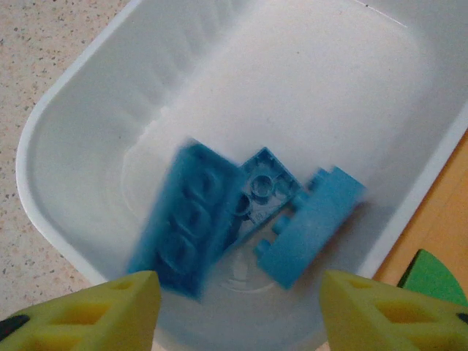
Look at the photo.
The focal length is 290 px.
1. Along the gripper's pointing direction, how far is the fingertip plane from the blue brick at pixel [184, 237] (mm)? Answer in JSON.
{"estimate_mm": 34}
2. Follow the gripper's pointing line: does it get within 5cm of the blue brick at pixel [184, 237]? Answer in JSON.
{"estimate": true}
